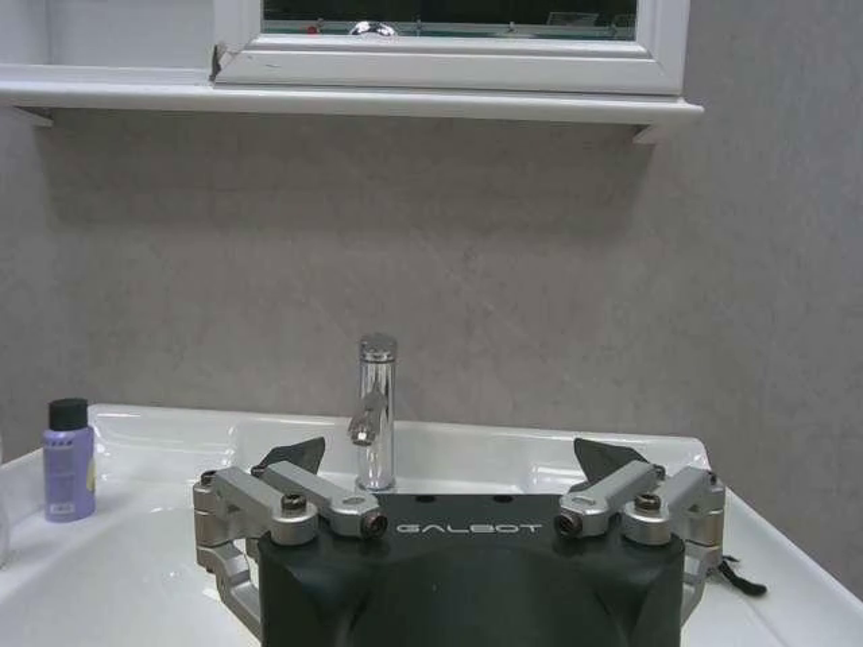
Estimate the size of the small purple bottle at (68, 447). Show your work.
True size ≈ 11.9 cm
Endpoints: (67, 399), (70, 520)
Apparent size = sqrt((70 - 67)^2 + (520 - 399)^2) = 121 px
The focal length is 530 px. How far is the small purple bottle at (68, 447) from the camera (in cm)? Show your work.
Depth = focal length * true size / apparent size = 530 * 11.9 / 121 = 52.1 cm
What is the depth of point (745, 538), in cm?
48.3
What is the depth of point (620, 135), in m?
0.603
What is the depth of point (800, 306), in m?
0.615
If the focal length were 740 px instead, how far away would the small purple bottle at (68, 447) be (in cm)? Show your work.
Depth = focal length * true size / apparent size = 740 * 11.9 / 121 = 72.8 cm
